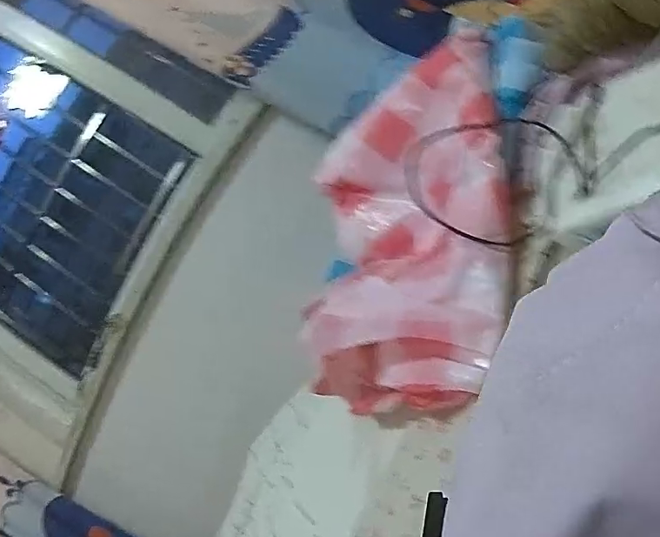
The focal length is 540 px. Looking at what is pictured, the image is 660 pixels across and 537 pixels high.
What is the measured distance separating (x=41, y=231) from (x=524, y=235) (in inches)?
46.44

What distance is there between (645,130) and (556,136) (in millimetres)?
120

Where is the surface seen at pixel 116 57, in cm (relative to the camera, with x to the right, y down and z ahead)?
(-52.8, -51.0, 112.8)

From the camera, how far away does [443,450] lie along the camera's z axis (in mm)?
414

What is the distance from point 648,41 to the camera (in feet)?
1.308

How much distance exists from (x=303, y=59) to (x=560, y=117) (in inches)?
22.37

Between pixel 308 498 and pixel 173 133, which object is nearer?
pixel 308 498

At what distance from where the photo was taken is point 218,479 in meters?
1.014

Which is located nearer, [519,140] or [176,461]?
[519,140]

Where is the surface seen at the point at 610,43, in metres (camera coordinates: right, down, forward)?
(0.253, -0.235, 0.438)

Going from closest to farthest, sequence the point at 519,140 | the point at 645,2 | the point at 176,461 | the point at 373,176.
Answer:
the point at 645,2 → the point at 519,140 → the point at 373,176 → the point at 176,461

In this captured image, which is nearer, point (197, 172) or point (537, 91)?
point (537, 91)

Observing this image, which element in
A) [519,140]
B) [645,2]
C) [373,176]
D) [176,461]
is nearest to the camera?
[645,2]

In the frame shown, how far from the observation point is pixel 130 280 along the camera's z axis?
1.040 metres

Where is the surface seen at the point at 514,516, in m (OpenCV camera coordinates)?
(0.022, 0.031, 0.059)

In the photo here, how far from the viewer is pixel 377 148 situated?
0.642m

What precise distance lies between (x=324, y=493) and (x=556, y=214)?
0.413 metres

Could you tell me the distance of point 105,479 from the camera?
102.2 cm

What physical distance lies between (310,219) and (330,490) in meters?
0.571

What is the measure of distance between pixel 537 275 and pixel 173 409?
2.708 feet

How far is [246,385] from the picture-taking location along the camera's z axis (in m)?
1.024

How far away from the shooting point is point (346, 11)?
910 mm

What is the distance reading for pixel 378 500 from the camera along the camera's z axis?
47.1cm
